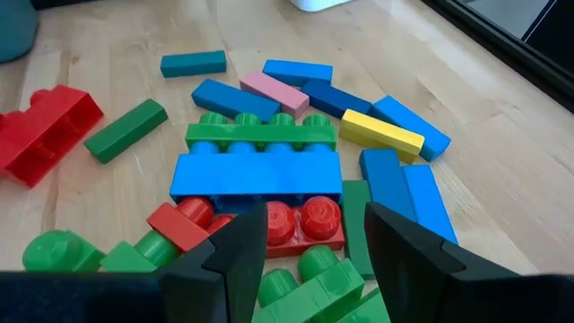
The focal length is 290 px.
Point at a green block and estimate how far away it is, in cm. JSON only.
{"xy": [126, 130], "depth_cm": 26.9}
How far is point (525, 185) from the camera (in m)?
0.246
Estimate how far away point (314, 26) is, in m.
0.395
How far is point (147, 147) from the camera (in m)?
0.277
